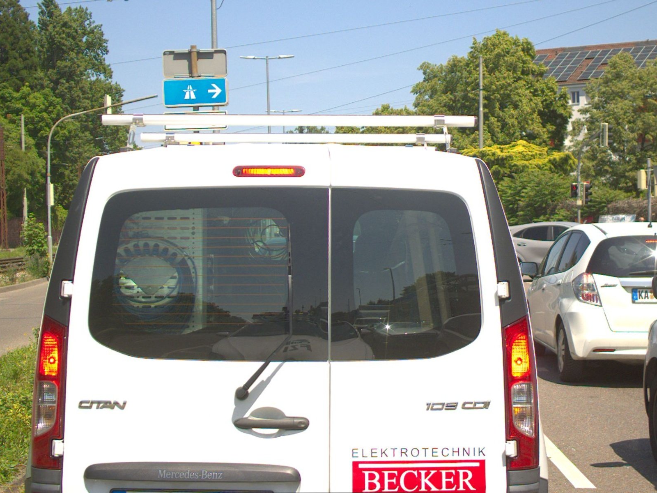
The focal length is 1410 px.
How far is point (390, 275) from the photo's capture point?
17.1ft

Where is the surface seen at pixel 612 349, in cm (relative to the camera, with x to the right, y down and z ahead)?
(256, 92, 1270)

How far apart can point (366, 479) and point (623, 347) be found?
873 cm

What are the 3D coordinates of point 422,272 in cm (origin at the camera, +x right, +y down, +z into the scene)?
(32, 9, 477)

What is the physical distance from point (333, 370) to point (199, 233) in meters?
0.78

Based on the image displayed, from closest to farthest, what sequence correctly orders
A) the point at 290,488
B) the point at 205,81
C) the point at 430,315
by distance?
the point at 290,488 → the point at 430,315 → the point at 205,81

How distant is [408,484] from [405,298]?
1.12 meters

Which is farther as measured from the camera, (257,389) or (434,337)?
(434,337)

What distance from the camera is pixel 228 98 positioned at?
2624 centimetres

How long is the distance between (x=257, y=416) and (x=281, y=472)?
187mm

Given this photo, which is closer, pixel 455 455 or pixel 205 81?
pixel 455 455

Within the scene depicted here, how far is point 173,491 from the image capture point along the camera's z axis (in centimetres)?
437

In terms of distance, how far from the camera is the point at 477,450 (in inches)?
173

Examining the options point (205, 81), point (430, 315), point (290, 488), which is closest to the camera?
point (290, 488)

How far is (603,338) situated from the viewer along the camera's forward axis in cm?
1276

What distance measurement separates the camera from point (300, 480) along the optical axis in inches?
174

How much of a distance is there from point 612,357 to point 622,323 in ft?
1.04

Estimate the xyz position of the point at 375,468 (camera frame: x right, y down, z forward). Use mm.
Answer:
(145, 688, 4391)

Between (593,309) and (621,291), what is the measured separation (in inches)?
11.9

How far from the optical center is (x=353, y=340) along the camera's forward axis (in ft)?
14.5

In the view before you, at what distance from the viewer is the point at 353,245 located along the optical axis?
439cm

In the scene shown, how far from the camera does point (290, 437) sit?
4307 millimetres
